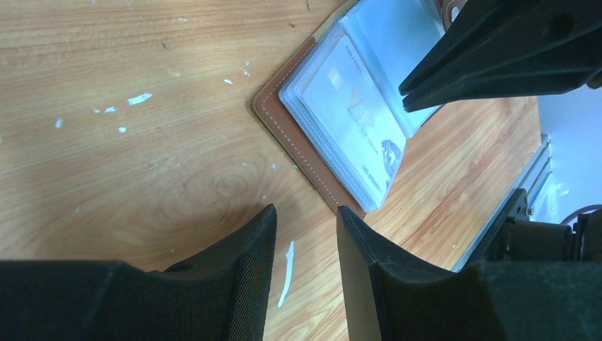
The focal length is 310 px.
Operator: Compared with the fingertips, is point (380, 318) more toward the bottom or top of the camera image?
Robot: bottom
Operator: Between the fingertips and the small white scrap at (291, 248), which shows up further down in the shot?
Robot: the small white scrap at (291, 248)
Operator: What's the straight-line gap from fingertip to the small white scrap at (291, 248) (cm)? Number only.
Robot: 2.5
